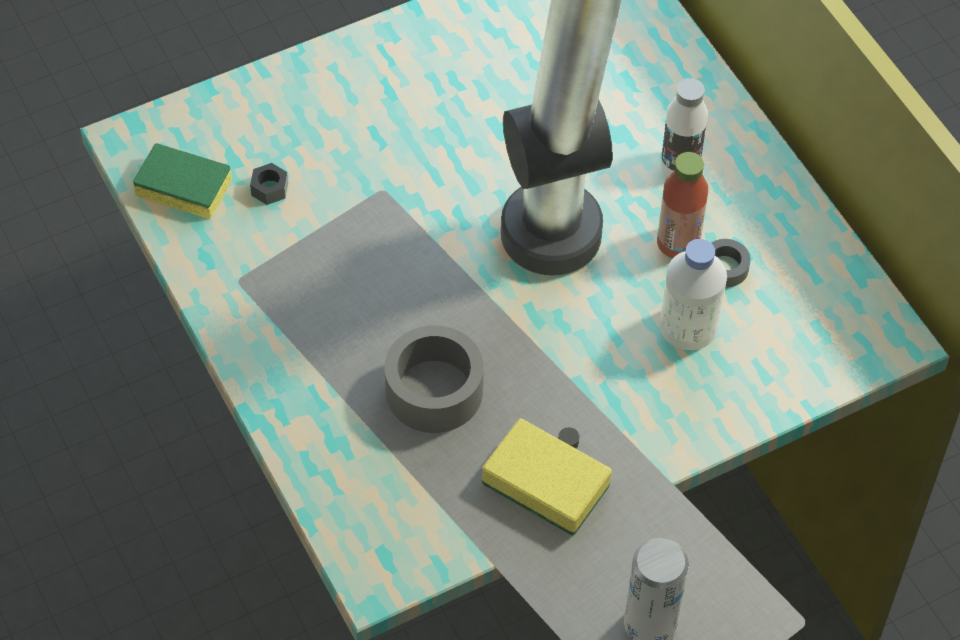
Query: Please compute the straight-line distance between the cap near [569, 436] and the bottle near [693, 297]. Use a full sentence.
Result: The Euclidean distance from the cap near [569, 436] to the bottle near [693, 297] measures 19 cm.
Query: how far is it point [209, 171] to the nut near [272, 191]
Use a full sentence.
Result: The nut near [272, 191] lies at a distance from point [209, 171] of about 7 cm.
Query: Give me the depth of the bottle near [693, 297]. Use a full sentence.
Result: The distance from the camera to the bottle near [693, 297] is 237 cm.
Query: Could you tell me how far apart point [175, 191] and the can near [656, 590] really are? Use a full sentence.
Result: The estimated distance from the can near [656, 590] to point [175, 191] is 74 cm.
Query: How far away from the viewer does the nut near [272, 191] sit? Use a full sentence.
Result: The nut near [272, 191] is at a depth of 254 cm.
